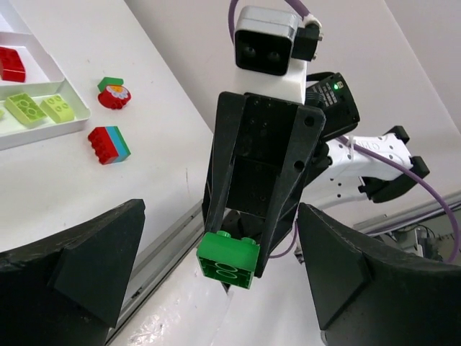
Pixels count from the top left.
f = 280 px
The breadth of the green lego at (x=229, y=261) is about 3 centimetres.
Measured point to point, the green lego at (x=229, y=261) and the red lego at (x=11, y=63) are 51 centimetres apart.
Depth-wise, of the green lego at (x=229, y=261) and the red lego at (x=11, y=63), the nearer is the green lego.
